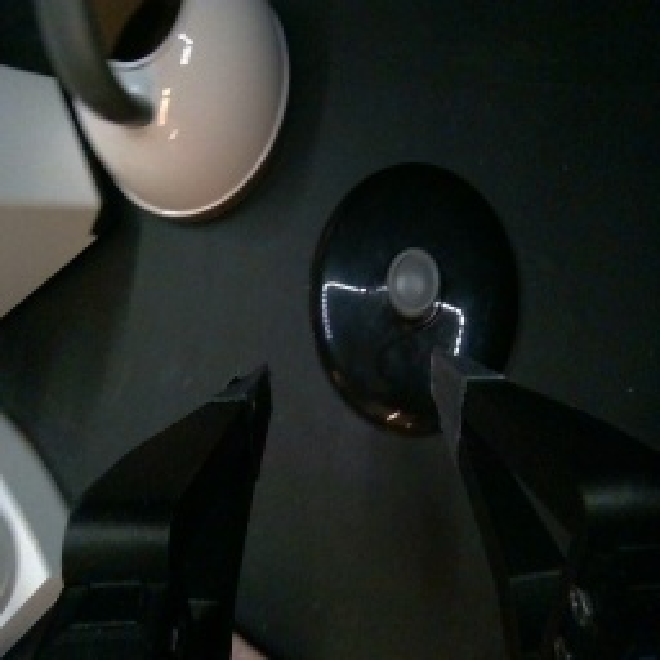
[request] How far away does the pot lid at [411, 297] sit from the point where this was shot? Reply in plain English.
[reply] The distance from the camera to the pot lid at [411, 297] is 0.205 m.
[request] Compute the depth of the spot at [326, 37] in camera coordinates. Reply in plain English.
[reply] The camera sees the spot at [326, 37] at a depth of 0.252 m.
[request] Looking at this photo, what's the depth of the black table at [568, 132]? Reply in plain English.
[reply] The depth of the black table at [568, 132] is 0.225 m.
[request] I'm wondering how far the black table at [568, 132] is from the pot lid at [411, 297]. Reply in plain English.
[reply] Taking depth into account, the pot lid at [411, 297] and the black table at [568, 132] are 0.118 m apart.
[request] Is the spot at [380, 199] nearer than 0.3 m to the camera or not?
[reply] yep
